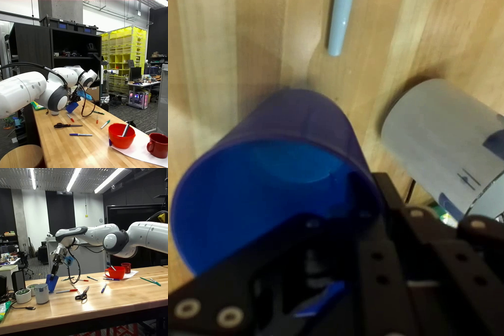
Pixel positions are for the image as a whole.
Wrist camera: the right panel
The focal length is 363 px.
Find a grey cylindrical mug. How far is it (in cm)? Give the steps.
Pixel: (445, 140)
Edges: (431, 195), (489, 107)
Size in pixels = √((489 - 431)² + (195 - 107)²) = 105 px
True size ≈ 6.9 cm
Depth = focal length × true size / size in pixels = 363 × 6.9 / 105 = 23.9 cm
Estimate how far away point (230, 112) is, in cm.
20.6
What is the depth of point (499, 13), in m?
0.272
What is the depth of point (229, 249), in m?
0.161
